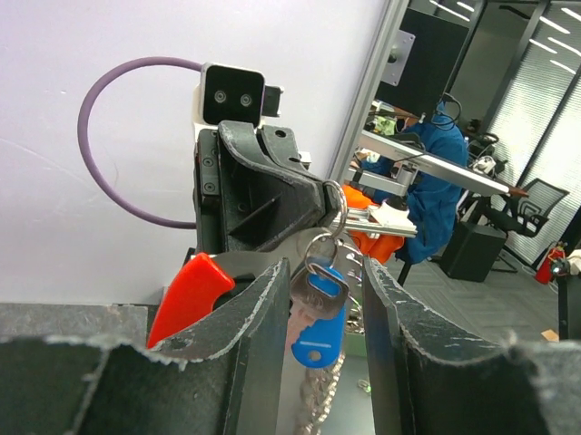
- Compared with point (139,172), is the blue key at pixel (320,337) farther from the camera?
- no
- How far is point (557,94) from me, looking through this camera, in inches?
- 146.5 inches
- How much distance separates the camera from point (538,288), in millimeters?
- 3339 millimeters
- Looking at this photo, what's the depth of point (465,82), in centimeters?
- 456.8 centimeters
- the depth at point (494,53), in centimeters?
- 430.8 centimeters
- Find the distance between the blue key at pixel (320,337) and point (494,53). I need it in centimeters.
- 514.8 centimeters
